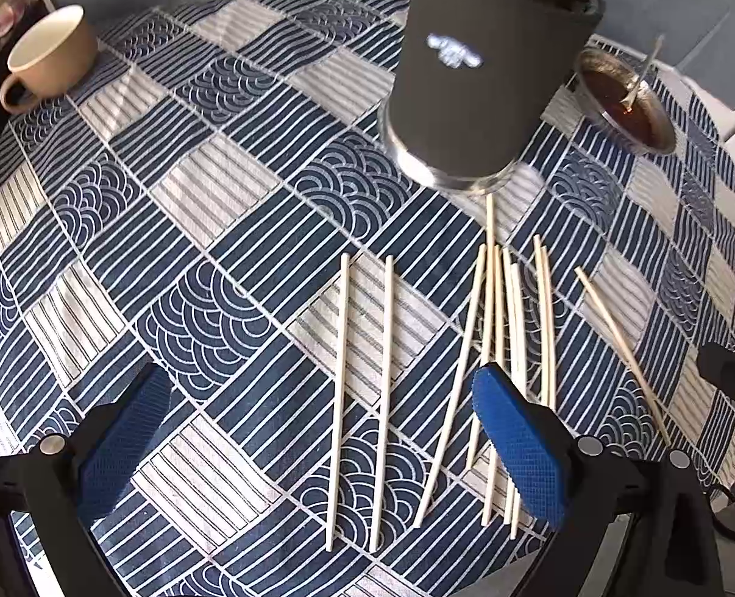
### At what distance from the camera does pixel column 405, row 246 appear? Give it in meters. Just the number.
0.25

### From where the camera is, is pixel column 278, row 489 the more distant one compared to pixel column 163, row 106?
No.

### Measured from the camera, is pixel column 627, row 318 farther than pixel column 127, row 302?
Yes.

### Range to pixel column 163, row 237? Give it in meters. Just the number.
0.23

